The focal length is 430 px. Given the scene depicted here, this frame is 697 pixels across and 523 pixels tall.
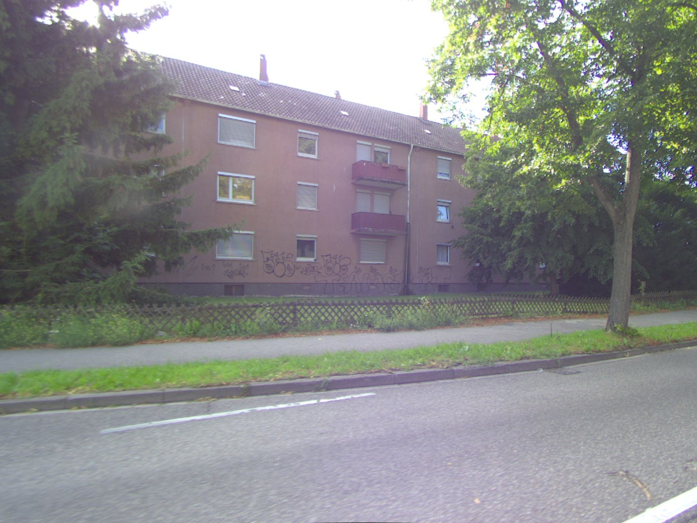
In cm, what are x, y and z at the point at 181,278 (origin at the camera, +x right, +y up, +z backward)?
(-787, -76, -2064)

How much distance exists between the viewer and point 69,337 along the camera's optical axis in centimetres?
806

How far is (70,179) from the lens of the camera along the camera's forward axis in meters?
9.54

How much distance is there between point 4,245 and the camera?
10.3 meters

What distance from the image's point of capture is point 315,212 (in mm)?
23894

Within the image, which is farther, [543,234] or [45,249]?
[543,234]

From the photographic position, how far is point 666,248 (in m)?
20.8

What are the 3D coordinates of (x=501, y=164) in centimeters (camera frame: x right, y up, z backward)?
(370, 225, -1028)

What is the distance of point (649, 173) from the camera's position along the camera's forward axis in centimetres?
1904

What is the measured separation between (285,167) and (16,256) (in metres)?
14.3

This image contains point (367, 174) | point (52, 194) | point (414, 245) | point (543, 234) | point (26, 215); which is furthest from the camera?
point (414, 245)

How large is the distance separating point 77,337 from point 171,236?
5305 mm

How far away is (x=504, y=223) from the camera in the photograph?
21.9 m

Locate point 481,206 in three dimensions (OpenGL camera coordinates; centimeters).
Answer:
(690, 274, -2198)

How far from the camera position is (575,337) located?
8.43 meters

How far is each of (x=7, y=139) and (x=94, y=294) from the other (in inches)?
243

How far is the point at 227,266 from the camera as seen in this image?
71.0ft

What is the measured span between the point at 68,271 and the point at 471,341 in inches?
401

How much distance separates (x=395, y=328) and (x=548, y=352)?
3.73m

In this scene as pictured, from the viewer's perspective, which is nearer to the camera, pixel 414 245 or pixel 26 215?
pixel 26 215

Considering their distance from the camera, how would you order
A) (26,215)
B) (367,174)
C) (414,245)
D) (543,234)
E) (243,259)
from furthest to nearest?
(414,245) → (367,174) → (243,259) → (543,234) → (26,215)

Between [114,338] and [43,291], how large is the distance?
2636 mm

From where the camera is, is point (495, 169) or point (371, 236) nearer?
point (495, 169)
